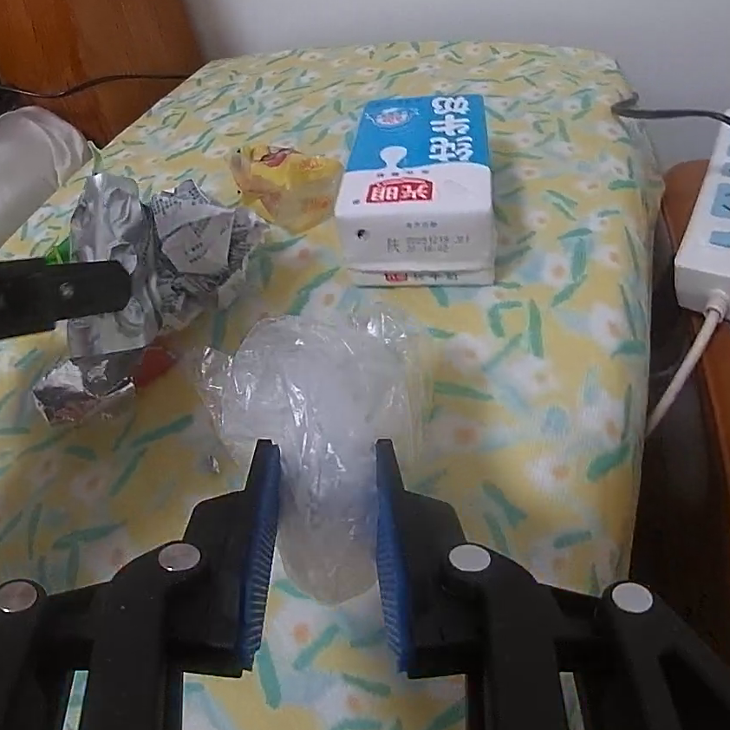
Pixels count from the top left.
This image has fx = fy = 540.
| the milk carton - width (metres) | 0.061 |
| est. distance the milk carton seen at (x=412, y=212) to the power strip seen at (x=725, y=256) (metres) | 0.178 |
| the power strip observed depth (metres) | 0.220 |
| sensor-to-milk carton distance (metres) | 0.198 |
